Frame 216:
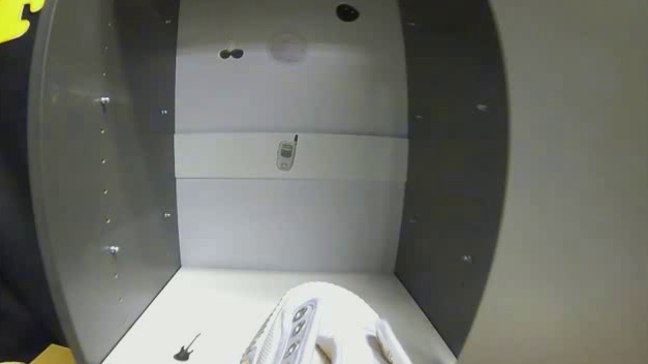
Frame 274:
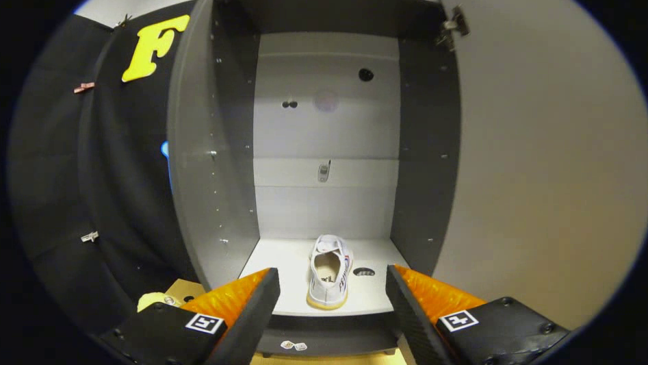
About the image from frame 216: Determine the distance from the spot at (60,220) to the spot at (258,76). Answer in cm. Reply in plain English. They're about 37.0 centimeters apart.
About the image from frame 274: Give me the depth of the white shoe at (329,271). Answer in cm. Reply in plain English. 38.5 centimeters from the camera.
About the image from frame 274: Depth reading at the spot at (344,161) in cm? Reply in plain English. Approximately 51.5 centimeters.
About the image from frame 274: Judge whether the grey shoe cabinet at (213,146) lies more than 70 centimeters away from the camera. Nope
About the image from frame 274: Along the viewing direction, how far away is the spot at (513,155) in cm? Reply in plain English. I'd estimate 16.0 centimeters.
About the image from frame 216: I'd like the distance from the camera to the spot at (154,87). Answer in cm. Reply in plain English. Maybe 38.2 centimeters.
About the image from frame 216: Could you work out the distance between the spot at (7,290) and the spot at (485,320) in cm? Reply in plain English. Roughly 91.0 centimeters.
